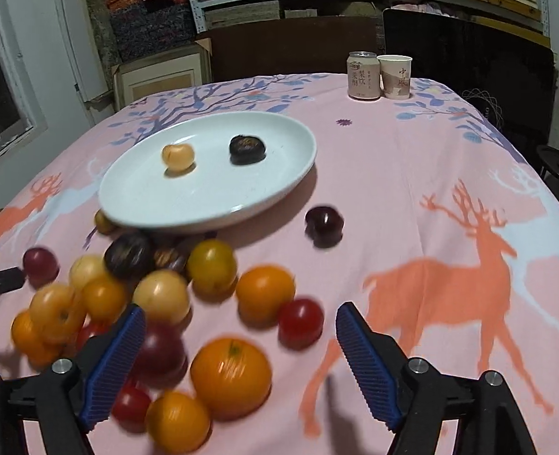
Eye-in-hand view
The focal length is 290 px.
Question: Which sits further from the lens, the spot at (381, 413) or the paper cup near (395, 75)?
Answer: the paper cup near (395, 75)

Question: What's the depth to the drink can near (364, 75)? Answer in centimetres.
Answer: 47.7 cm

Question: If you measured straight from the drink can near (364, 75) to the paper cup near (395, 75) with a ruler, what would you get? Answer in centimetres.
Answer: 6.4 cm

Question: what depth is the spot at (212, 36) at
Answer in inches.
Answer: 48.4 in

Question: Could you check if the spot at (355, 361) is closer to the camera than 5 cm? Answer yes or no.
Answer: no

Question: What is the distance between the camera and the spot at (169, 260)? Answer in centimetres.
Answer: 21.6 cm

